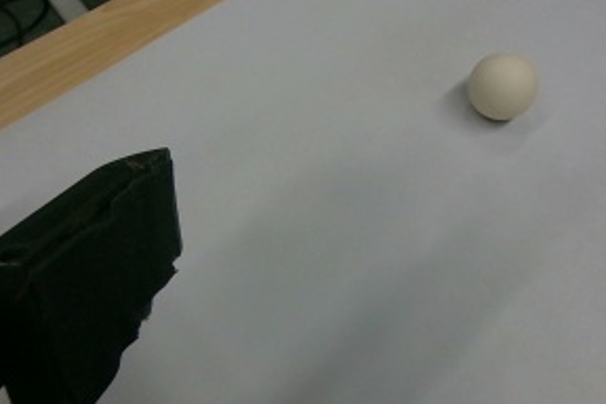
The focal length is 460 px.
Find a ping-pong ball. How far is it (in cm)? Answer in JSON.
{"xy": [503, 83], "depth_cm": 25.8}
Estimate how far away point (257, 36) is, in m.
0.33
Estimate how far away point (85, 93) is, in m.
0.31
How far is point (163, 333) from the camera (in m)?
0.22
